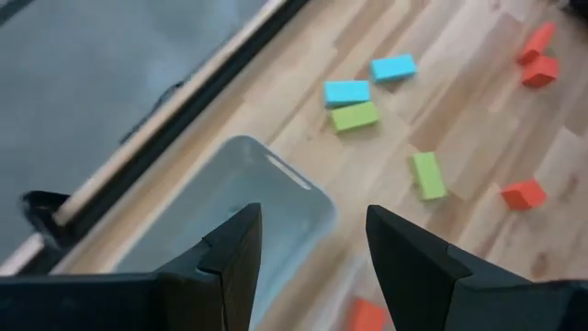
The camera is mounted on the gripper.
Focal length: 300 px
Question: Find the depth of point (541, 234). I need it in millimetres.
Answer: 398 millimetres

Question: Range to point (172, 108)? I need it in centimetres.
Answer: 37.6 centimetres

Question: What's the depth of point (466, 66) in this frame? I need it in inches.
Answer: 17.5 inches

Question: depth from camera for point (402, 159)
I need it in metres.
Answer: 0.404 metres

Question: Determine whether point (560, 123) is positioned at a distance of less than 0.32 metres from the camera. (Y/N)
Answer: N

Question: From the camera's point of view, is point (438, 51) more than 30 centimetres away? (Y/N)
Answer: Y

